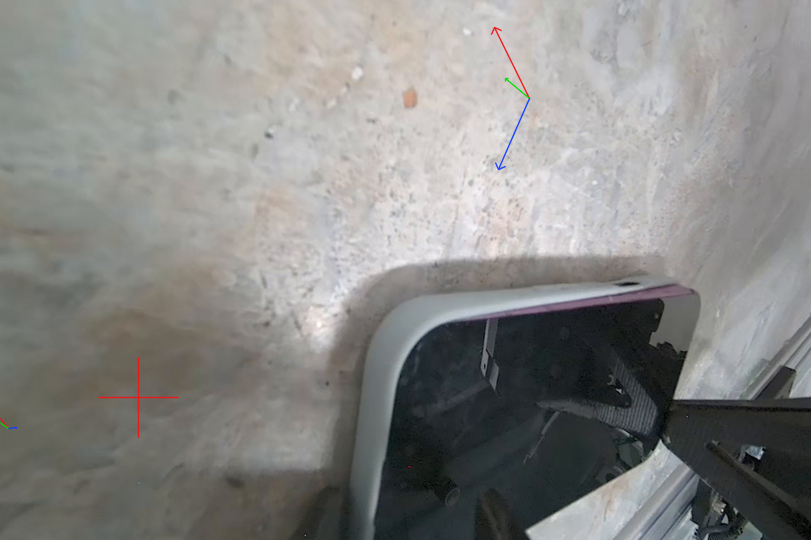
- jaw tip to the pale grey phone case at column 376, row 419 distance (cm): 2.6
